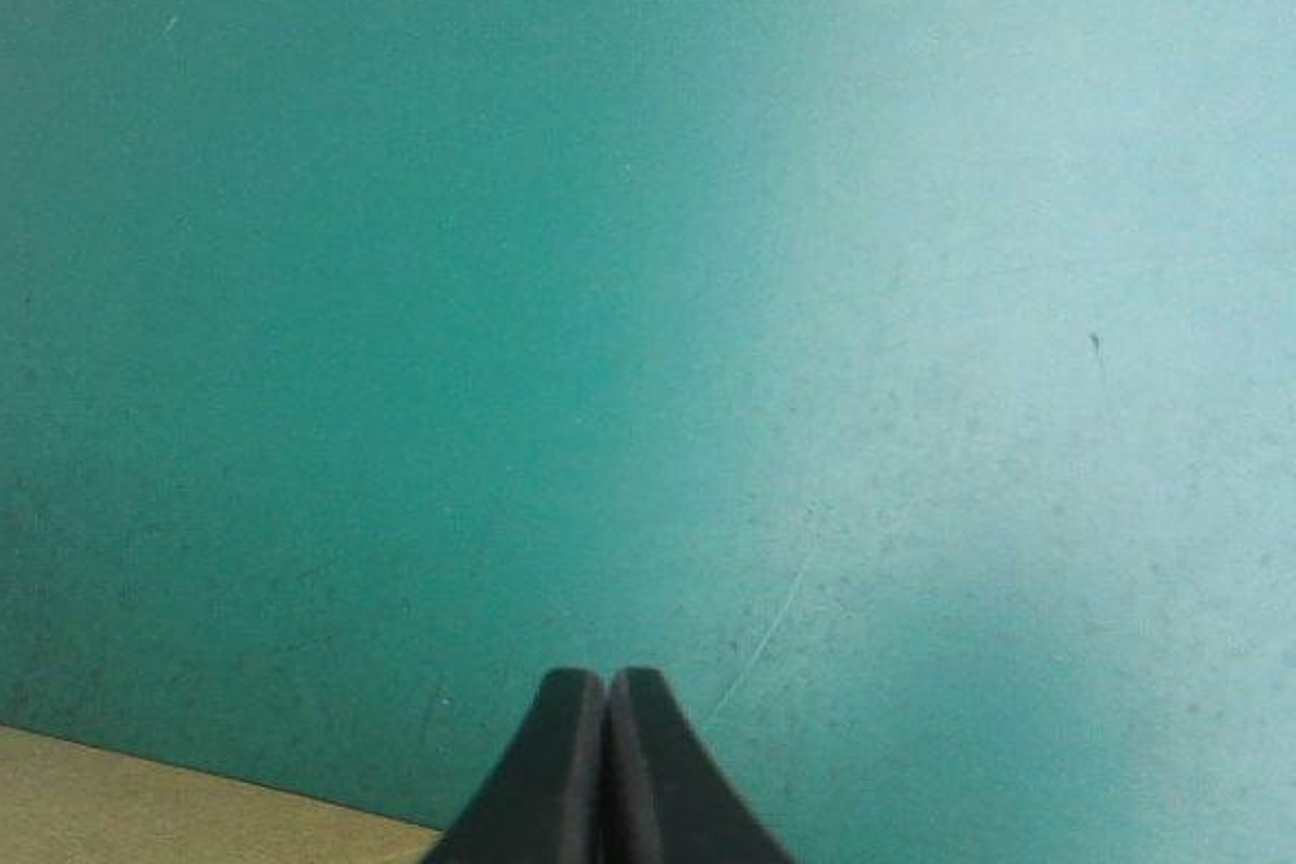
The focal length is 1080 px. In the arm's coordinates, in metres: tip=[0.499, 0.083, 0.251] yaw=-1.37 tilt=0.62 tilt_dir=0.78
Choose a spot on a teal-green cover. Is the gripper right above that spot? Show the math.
Teal-green cover: at (382, 354)
Going straight down, the gripper lands at: (828, 680)
Error right in the image ≈ -0.134 m
Error up in the image ≈ 0.094 m
Image right, in the arm's axes = (cos(yaw), sin(yaw)) = (cos(-1.37), sin(-1.37)) = (0.199, -0.980)
Image up, in the arm's axes = (-sin(yaw), cos(yaw)) = (0.980, 0.199)
Move = error right · image right + error up · image up = -0.134 · (0.199, -0.980) + 0.094 · (0.980, 0.199) = (0.065, 0.150) m
Goal = tip + move = (0.499, 0.083) + (0.065, 0.150) = (0.564, 0.233) m
Distance to move = √(0.065² + 0.150²) = 0.163 m
Lined up (within 0.02 m)? 0.163 ≥ 0.02, so no
